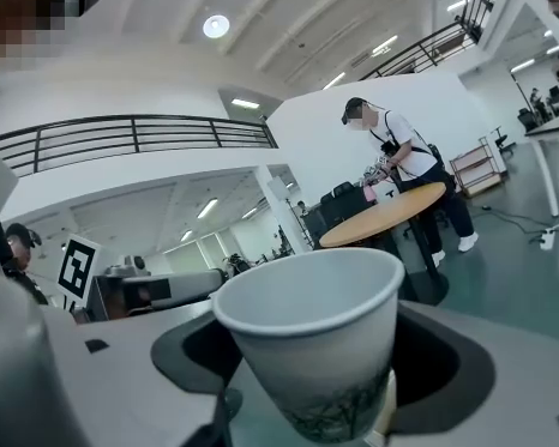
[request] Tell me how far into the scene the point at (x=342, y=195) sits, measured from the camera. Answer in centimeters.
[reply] 267.0cm
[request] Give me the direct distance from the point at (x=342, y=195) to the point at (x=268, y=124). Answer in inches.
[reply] 117.0in
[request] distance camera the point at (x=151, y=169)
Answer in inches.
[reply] 89.7in
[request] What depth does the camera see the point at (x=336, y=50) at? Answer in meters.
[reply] 4.825m
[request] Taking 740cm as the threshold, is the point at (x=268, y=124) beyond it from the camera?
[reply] no
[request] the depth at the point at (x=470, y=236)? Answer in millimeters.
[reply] 1047mm
